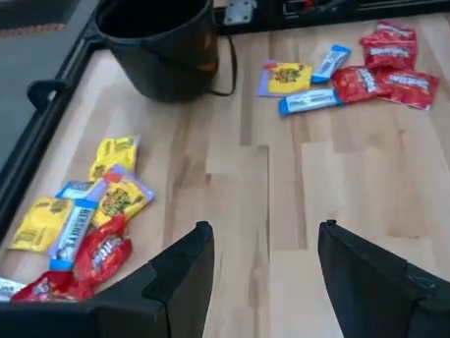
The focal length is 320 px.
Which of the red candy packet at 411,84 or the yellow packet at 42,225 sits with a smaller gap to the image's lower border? The yellow packet.
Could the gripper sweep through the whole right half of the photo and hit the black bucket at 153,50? No.
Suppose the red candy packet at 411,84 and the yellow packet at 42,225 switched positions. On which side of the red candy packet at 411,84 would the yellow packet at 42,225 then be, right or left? Right.
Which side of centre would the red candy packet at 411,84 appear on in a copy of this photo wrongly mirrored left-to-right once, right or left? Left.
